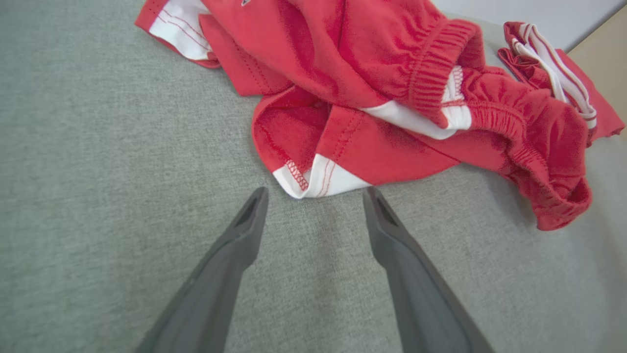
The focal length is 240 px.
From the lens, the spot at pixel (366, 54) is about 4.4 inches away.
Seen from the camera, of the garment at (372, 97) and the spot at pixel (462, 237) the further one is the spot at pixel (462, 237).
A straight line from the spot at pixel (494, 42) to the garment at (372, 97) would be 14.5 inches long.
In camera coordinates, the spot at pixel (432, 72) has a depth of 4.0 inches.
The distance from the camera to the spot at pixel (304, 77) comes out to 4.6 inches.
The image puts the spot at pixel (277, 141) at a depth of 4.9 inches.
